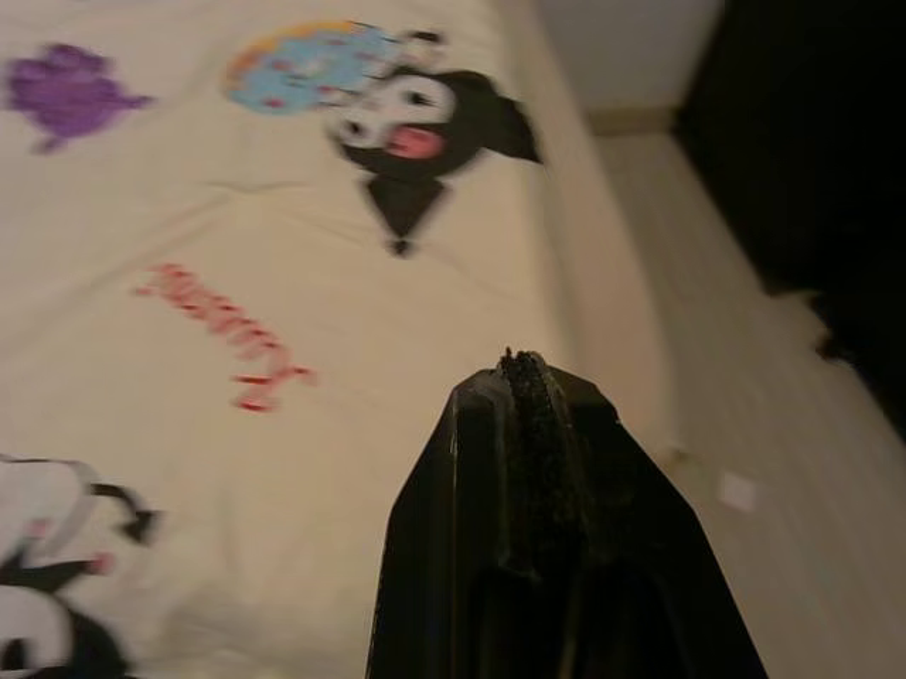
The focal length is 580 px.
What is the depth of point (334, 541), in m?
0.318
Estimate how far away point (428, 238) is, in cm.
41.2
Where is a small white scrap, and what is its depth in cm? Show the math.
Pixel: (738, 491)
Edges: (719, 485), (755, 499)
Span in pixels = sqrt((755 - 719)**2 + (499 - 485)**2) = 39 px
Actual span ~ 5.4 cm
Depth = focal length * actual span / span in pixels = 580 * 5.4 / 39 = 80.3 cm
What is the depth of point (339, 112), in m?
0.486
